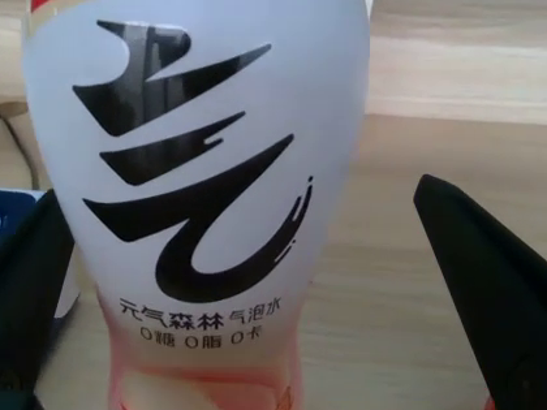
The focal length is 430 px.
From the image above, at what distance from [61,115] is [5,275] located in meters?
0.04

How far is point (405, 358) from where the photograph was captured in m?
0.21

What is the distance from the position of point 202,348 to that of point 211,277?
24mm

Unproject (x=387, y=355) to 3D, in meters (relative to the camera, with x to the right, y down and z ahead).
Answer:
(0.053, 0.072, 0.210)

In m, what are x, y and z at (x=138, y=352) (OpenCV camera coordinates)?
(-0.030, 0.033, 0.093)

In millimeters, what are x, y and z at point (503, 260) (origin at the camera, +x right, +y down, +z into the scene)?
(48, 12, 95)

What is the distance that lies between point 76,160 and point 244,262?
0.03 meters

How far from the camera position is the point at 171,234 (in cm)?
6.6

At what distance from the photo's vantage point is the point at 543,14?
39.2cm

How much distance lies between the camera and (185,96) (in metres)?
0.06

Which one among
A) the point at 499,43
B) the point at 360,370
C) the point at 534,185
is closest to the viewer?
the point at 360,370

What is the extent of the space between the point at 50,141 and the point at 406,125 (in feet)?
1.32

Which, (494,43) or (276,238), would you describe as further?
(494,43)

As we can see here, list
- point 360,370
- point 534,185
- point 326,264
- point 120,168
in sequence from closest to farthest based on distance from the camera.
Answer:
point 120,168 → point 360,370 → point 326,264 → point 534,185

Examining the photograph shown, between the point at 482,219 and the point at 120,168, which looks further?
the point at 482,219

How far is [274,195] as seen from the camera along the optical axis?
67mm

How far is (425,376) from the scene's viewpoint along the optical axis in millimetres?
202

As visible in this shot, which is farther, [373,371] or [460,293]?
[373,371]

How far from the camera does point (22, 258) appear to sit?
8.2 cm

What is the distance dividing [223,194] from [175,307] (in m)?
0.03

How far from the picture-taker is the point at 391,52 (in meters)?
0.41

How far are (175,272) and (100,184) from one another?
2.0 centimetres

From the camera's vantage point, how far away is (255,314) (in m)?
0.09
